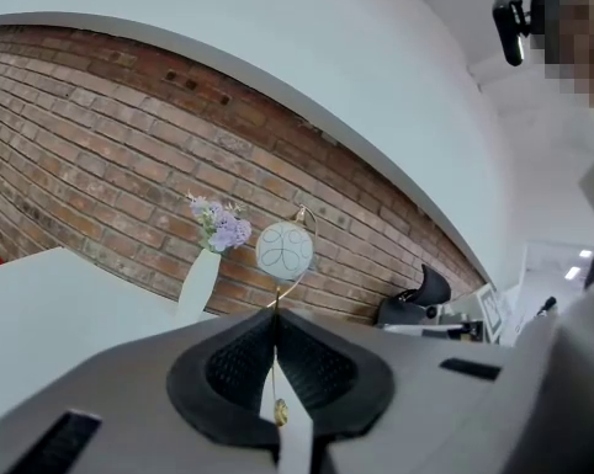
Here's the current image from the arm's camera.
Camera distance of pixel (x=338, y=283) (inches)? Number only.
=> 28.3
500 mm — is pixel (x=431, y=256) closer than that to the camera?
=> Nope
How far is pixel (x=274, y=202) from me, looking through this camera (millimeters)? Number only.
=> 566
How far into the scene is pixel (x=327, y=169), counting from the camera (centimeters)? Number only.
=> 62.0
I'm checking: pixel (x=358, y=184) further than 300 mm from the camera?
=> Yep
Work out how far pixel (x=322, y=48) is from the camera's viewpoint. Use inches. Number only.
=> 15.6
